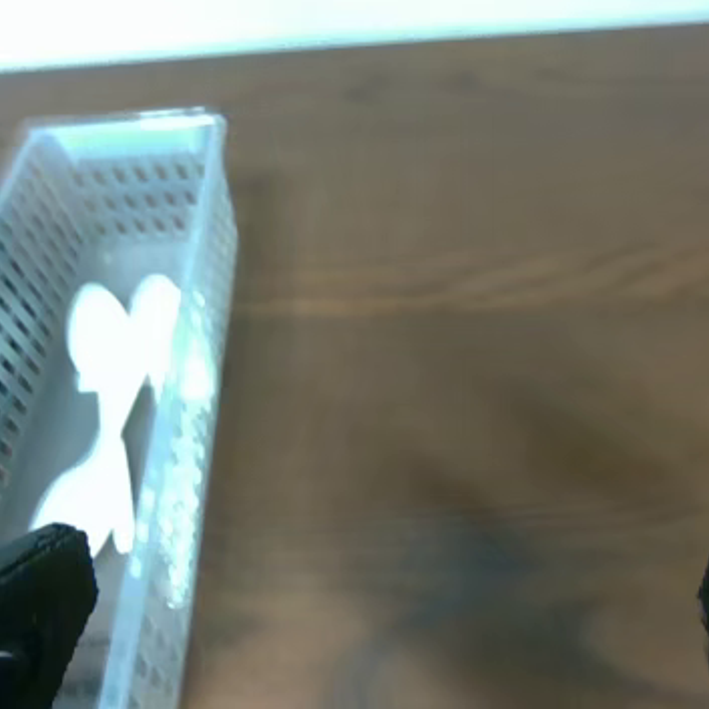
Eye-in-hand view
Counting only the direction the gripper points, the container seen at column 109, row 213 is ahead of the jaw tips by 357 mm.
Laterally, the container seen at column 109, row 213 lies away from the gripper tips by 191 mm left.
